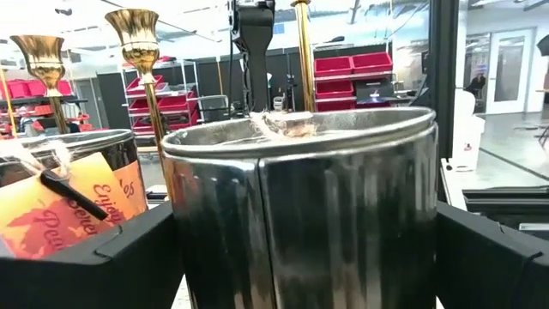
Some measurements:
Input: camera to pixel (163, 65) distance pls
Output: 467.7 cm.
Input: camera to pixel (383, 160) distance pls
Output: 6.1 cm.
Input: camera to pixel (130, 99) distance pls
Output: 463.7 cm.
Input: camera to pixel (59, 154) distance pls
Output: 9.5 cm.
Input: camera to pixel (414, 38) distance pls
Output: 388.0 cm.
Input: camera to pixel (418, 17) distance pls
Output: 386.3 cm.
